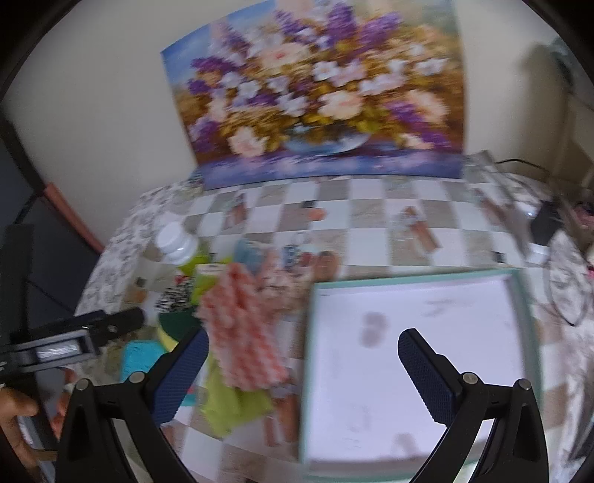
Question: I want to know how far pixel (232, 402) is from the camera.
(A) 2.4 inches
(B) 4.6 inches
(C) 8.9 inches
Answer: C

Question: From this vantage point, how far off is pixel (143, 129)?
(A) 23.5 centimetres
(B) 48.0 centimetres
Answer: B

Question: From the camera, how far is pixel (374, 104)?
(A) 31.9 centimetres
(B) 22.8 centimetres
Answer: A

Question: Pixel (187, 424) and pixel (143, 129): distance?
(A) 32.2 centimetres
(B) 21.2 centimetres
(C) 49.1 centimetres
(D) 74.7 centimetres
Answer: D

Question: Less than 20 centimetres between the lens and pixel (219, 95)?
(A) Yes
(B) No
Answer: B

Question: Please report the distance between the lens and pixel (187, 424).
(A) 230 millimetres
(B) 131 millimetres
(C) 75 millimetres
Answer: A

